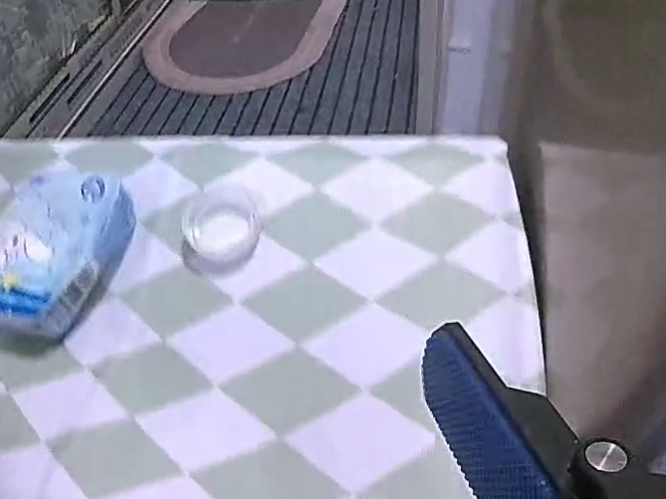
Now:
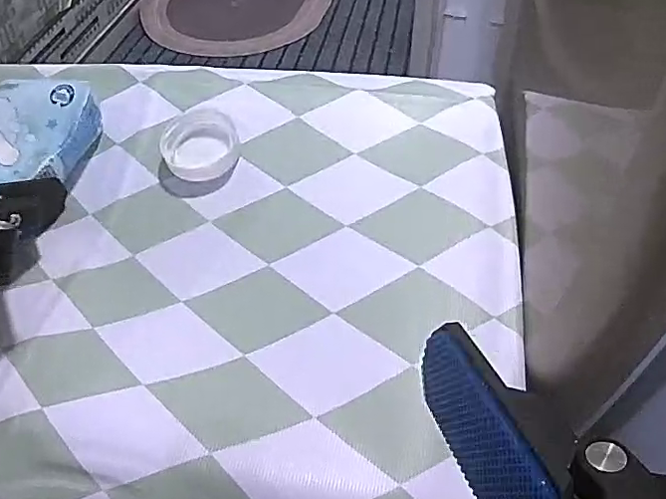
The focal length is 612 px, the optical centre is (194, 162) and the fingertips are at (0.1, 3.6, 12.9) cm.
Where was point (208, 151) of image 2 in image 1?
[229, 229]
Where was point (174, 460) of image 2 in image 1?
out of view
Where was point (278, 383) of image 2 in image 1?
[315, 463]
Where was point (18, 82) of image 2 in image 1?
[44, 171]
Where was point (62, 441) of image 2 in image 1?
out of view
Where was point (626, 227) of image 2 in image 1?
[654, 279]
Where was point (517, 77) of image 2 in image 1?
[530, 126]
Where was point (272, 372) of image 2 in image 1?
[308, 452]
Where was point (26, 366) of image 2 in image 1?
[70, 459]
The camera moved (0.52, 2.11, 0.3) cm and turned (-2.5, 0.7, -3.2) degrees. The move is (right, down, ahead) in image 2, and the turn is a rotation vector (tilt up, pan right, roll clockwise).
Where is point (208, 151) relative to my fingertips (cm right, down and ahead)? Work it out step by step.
In image 1: (229, 229)
Lens distortion: small
Without the rotation = (229, 229) rotated by (2.5, -0.7, 3.2) degrees = (218, 204)
Disparity in y = 204 − 151 = 53 px
Pixels from centre = 204 − 162 = 42 px
Depth = (focal length × move down − pixels from centre × move ahead) / disparity = (612 × 2.11 − 42 × 0.3) / 53 = (1291.32 − 12.6) / 53 = 1278.72 / 53 = 24.1 cm
Right of the camera = (x − centre x) × depth / focal length = (208 − 194) × 24.1 / 612 = 0.6 cm
Down from the camera = (y − centre y) × depth / focal length = (151 − 162) × 24.1 / 612 = -0.4 cm
Offset = (right, down, depth) − fingertips = (0.6, -0.4, 24.1) − (0.1, 3.6, 12.9) = (0.5, -4.0, 11.2) cm
Between the fingers? no
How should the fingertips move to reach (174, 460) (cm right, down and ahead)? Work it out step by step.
In image 1: out of view, so can't triangulate
Depth ≈ 14.7 cm
Right of the camera ≈ -0.5 cm
Down from the camera ≈ 7.8 cm
Offset = (right, down, depth) − fingertips = (-0.5, 7.8, 14.7) − (0.1, 3.6, 12.9) = (-0.6, 4.2, 1.8) cm
Between the fingers? no
